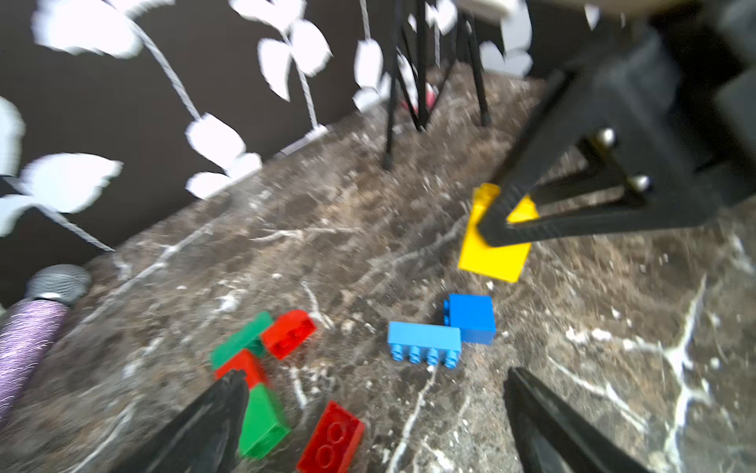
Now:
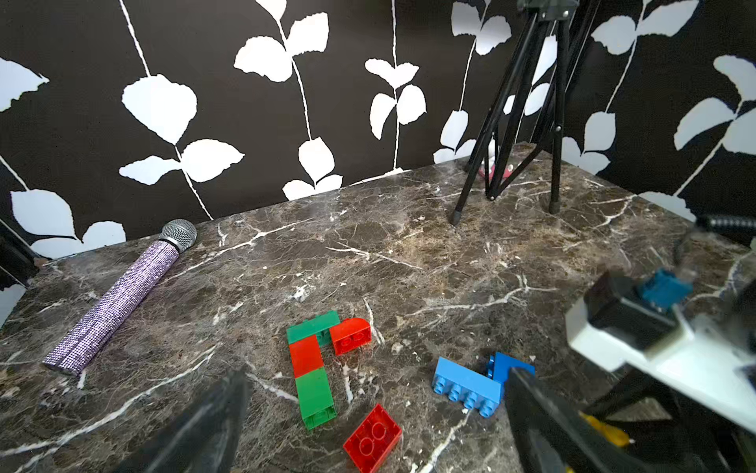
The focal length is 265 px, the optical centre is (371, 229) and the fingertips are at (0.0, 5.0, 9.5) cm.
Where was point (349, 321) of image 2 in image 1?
[284, 317]
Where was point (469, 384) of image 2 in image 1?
[426, 341]
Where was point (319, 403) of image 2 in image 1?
[261, 428]
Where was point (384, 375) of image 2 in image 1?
[338, 361]
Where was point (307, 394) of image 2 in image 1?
[248, 420]
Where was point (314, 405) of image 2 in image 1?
[257, 432]
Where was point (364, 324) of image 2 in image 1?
[302, 314]
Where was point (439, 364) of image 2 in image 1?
[390, 331]
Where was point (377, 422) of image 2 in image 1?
[333, 422]
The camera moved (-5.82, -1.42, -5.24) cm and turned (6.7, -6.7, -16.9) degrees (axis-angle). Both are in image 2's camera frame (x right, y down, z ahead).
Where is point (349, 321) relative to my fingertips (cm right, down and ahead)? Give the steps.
Match in image 1: (284, 317)
Lens distortion: small
Corrected for the turn = (284, 317) rotated by (-6.7, 6.7, 16.9) degrees = (288, 323)
Shift in x = 288 - 349 = -61 px
Pixels from centre = 288 - 371 = -83 px
Depth = (focal length * move right - pixels from centre * move ahead) / shift = (265 * (-5.82) - (-83) * (-5.24)) / (-61) = (-1542.3 - 434.92) / (-61) = -1977.22 / (-61) = 32.4 cm
Right of the camera ~ -2.7 cm
Down from the camera ~ 10.5 cm
Offset = (right, down, depth) - fingertips = (-2.7, 10.5, 32.4) - (0.0, 5.0, 9.5) = (-2.7, 5.5, 22.9) cm
Would closing now pinch that exact spot? no
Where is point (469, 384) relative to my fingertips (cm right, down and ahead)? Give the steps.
Match in image 1: (426, 341)
Lens distortion: small
Corrected for the turn = (426, 341) rotated by (-6.7, 6.7, 16.9) degrees = (420, 400)
Shift in x = 420 - 469 = -49 px
Pixels from centre = 420 - 371 = 49 px
Depth = (focal length * move right - pixels from centre * move ahead) / shift = (265 * (-5.82) - 49 * (-5.24)) / (-49) = (-1542.3 - (-256.76)) / (-49) = -1285.54 / (-49) = 26.2 cm
Right of the camera ~ 9.6 cm
Down from the camera ~ 14.4 cm
Offset = (right, down, depth) - fingertips = (9.6, 14.4, 26.2) - (0.0, 5.0, 9.5) = (9.6, 9.4, 16.7) cm
Would closing now pinch that exact spot? no
